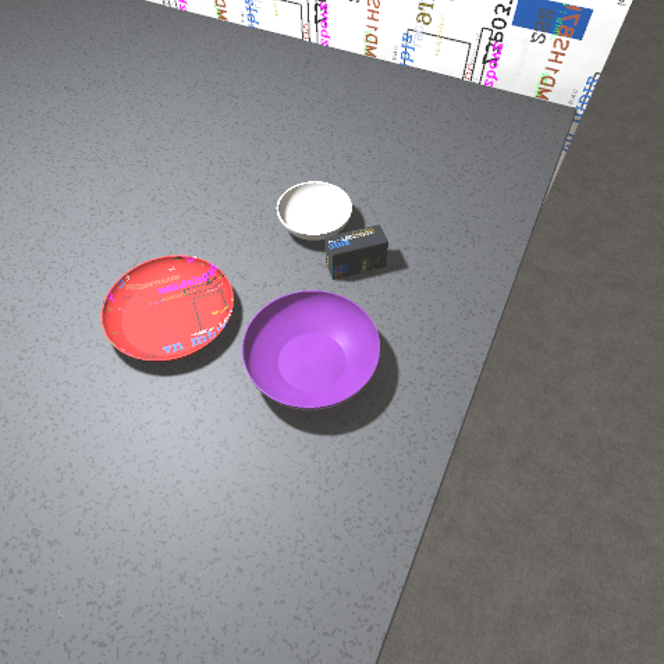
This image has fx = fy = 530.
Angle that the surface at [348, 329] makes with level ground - 34 deg
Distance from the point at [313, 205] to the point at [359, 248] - 123 millimeters
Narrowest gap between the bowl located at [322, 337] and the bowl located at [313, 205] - 84 millimeters
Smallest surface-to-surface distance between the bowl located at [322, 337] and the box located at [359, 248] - 44 millimeters
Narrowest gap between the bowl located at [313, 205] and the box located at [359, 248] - 16 millimeters
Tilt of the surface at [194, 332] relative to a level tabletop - 0 deg
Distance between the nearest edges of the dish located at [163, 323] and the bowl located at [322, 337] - 29 millimeters
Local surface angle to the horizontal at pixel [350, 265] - 90 deg
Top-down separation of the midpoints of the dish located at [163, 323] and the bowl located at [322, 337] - 166 millimeters
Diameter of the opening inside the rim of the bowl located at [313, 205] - 86 millimeters
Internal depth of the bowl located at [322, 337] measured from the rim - 31 millimeters
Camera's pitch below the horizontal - 56 deg
